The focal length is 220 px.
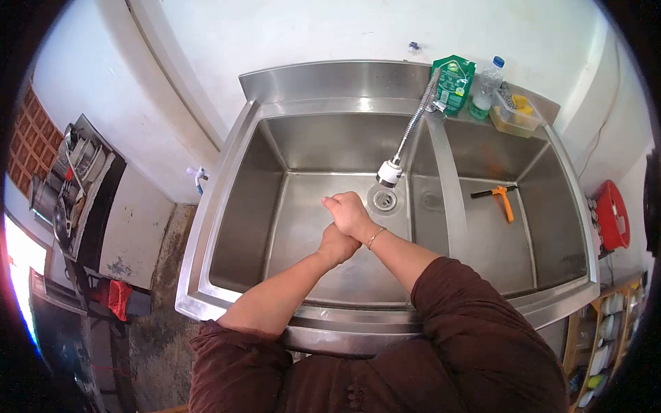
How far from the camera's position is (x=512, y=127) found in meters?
0.426

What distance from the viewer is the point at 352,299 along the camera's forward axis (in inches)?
28.34

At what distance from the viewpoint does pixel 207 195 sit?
18.87 inches

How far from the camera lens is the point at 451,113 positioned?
519 millimetres

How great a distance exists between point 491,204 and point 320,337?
30.98 inches

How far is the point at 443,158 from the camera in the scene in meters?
0.450

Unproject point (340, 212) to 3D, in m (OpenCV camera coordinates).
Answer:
(0.019, 0.010, 0.391)

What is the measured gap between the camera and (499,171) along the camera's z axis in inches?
29.43

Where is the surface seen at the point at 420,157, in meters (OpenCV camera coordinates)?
(0.298, -0.163, 0.653)

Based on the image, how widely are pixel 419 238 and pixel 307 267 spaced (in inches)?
17.19

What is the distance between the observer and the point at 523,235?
1.926 feet

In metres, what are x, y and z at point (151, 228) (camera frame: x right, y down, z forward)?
(-1.517, 0.196, 1.339)

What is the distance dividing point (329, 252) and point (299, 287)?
0.276ft

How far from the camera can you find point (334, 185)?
0.830 metres

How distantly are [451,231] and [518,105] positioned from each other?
461 millimetres

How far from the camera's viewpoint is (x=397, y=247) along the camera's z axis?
0.338 metres
